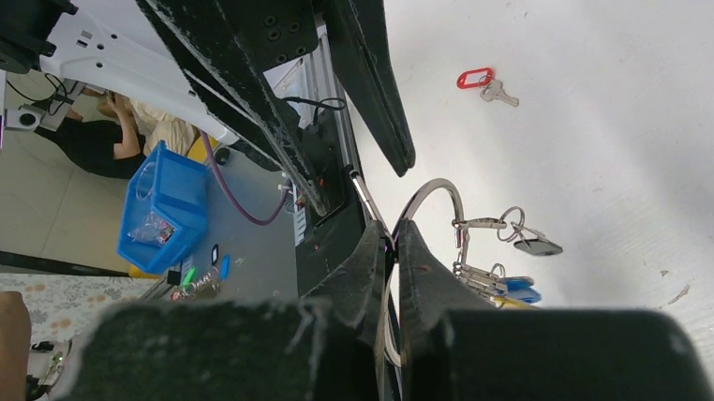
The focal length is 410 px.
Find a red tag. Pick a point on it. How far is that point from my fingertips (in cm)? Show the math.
Where the fingertips would meet: pixel (394, 228), depth ~ 14.9 cm
Red tag: pixel (475, 78), depth ~ 46.3 cm
Forward = object depth - fingertip depth = 46.3 - 14.9 = 31.4 cm
Right of the fingertips ~ 9.0 cm
Down from the fingertips ~ -13.4 cm
Distance = sqrt(forward**2 + right**2 + down**2) = sqrt(31.4**2 + 9.0**2 + (-13.4)**2) = 35.3 cm
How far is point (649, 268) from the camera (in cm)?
28.1
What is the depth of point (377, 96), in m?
0.15
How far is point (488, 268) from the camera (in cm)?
36.5
